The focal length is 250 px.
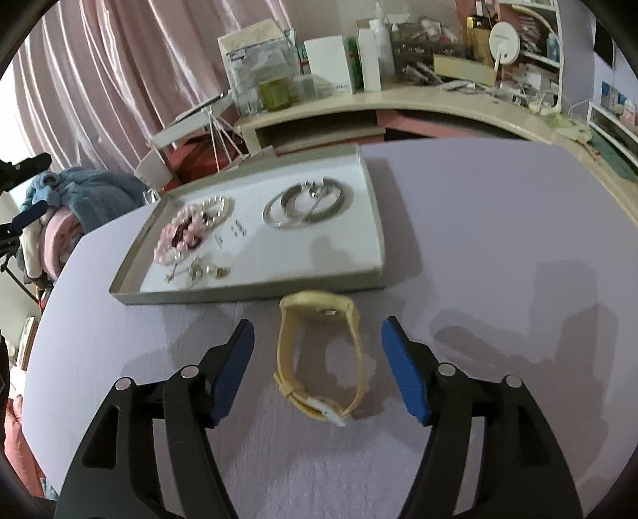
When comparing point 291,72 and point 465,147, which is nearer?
point 465,147

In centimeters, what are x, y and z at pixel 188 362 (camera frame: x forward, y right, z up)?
(16.6, -10.5, -8.3)

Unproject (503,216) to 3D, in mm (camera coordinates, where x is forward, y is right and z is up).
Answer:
(188, 180, 42)

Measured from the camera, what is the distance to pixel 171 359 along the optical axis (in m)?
0.170

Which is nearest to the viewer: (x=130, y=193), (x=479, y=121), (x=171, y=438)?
(x=171, y=438)

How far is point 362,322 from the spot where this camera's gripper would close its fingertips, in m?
0.043

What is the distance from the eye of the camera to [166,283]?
0.228 meters

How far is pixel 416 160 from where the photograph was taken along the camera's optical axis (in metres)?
0.272

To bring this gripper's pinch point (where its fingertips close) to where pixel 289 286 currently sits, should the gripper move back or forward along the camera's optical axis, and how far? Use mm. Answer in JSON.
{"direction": "forward", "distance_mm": 40}

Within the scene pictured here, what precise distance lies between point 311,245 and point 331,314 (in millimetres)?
82

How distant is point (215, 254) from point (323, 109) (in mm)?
483

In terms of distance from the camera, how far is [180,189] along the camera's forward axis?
0.320 meters

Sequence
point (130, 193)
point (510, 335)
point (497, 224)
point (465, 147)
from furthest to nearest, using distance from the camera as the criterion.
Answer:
1. point (130, 193)
2. point (465, 147)
3. point (497, 224)
4. point (510, 335)

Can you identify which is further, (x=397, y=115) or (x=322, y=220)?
(x=397, y=115)

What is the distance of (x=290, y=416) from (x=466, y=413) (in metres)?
0.111

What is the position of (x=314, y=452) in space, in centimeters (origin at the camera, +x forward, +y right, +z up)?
(11.2, -0.2, -11.3)

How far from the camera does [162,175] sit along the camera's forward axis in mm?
558

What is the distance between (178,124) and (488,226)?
68.5 centimetres

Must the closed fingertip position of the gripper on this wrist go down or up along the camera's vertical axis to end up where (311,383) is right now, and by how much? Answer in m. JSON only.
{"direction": "down", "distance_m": 0.042}

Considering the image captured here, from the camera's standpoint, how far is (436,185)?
23.5 cm

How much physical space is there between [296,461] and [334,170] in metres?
0.289

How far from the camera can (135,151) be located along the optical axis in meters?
0.804

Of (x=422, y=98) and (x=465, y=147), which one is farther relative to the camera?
(x=422, y=98)

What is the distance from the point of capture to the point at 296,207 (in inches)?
10.04

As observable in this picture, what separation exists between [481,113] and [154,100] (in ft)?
3.630

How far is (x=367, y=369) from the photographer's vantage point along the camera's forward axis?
140mm

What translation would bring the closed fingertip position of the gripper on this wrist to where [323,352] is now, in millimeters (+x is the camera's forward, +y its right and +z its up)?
(24, 2, -24)
